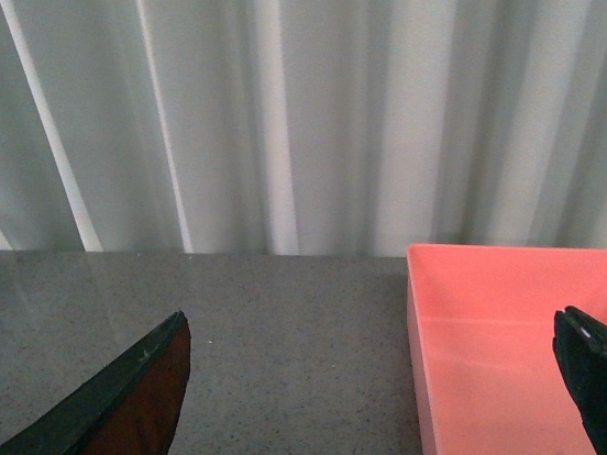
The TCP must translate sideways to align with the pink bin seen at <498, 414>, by 0.158 m to the right.
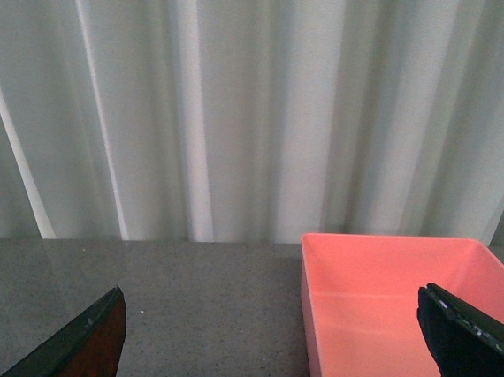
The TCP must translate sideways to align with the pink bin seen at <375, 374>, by 0.157 m to the right.
